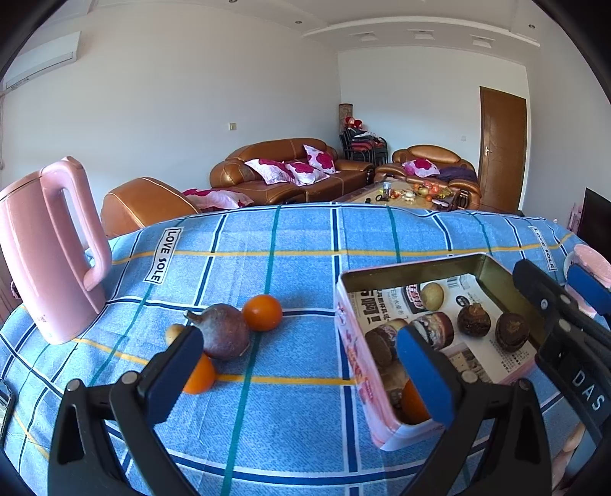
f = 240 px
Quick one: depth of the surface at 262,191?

approx. 182.1 cm

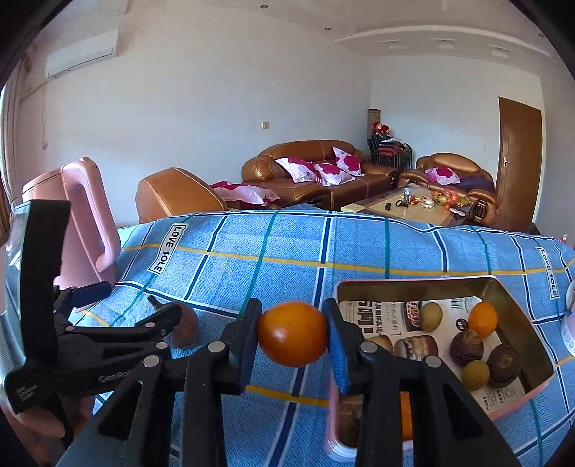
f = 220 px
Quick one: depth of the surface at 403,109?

approx. 306.1 cm

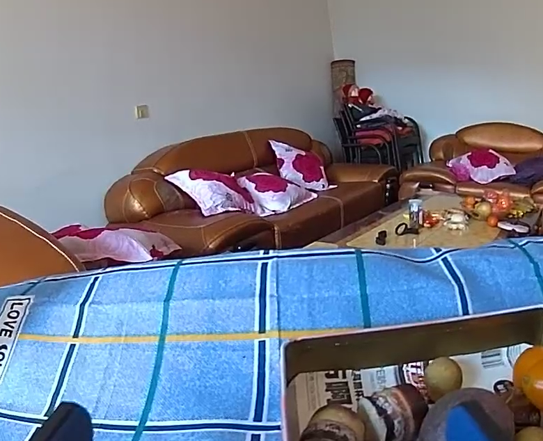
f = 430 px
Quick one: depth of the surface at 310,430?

approx. 18.2 cm

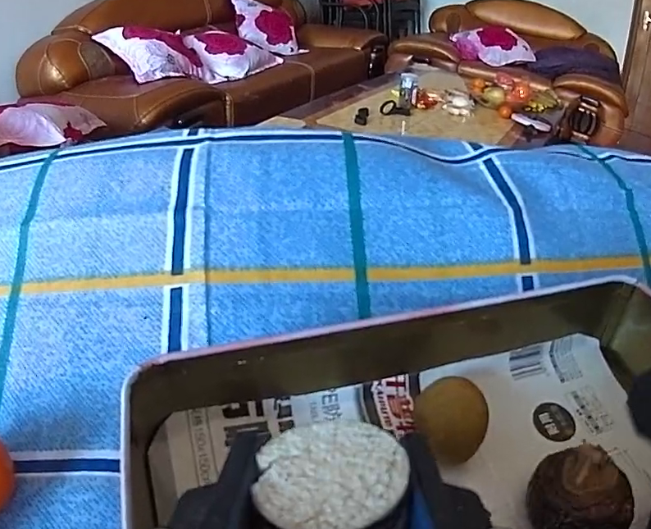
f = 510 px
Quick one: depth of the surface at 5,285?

approx. 19.3 cm

